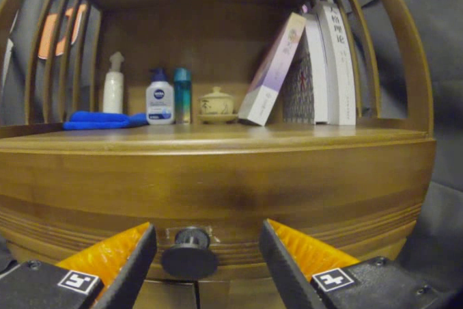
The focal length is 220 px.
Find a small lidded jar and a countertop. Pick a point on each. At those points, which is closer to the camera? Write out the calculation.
Small lidded jar: pixel (217, 103), depth: about 43.7 cm
Countertop: pixel (203, 138), depth: about 17.1 cm
Compare the depths: 17.1 < 43.7
Answer: countertop
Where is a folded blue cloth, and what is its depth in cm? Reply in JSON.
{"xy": [100, 120], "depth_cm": 37.4}
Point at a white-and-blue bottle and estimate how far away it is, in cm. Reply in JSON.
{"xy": [160, 100], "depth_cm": 47.4}
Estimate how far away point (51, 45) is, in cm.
29.2
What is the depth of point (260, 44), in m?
0.513
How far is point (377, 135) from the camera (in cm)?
15.6
